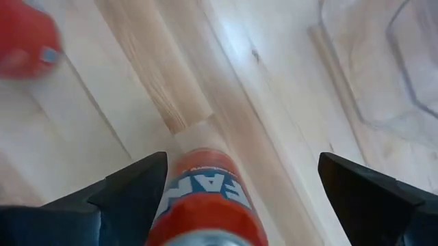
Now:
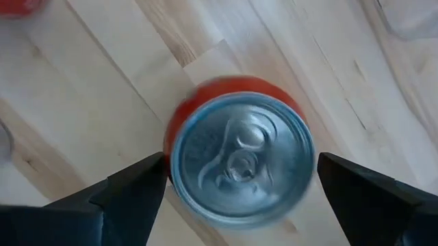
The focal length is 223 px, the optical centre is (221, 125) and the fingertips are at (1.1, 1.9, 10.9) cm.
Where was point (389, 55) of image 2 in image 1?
[360, 139]
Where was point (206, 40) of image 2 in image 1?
[197, 112]
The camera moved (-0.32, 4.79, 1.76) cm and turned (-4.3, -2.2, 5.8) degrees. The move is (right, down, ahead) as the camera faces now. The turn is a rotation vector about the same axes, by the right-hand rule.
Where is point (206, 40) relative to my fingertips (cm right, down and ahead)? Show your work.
In image 1: (197, 112)
Lens distortion: small
With the camera's turn undone = (197, 112) rotated by (4.3, 2.2, -5.8) degrees = (203, 97)
Disparity in y = 97 - 40 = 57 px
Pixels from centre = 97 - 125 = -28 px
Depth = (focal length * move down - pixels from centre * move ahead) / disparity = (223 * 4.79 - (-28) * 1.76) / 57 = (1068.17 - (-49.28)) / 57 = 1117.45 / 57 = 19.6 cm
Right of the camera = (x - centre x) * depth / focal length = (206 - 221) * 19.6 / 223 = -1.3 cm
Down from the camera = (y - centre y) * depth / focal length = (40 - 125) * 19.6 / 223 = -7.5 cm
From the fingertips = (right, down, depth) - fingertips = (-1.3, -7.5, 19.6) - (1.1, 1.9, 10.9) = (-2.4, -9.4, 8.7) cm
Between the fingers? no
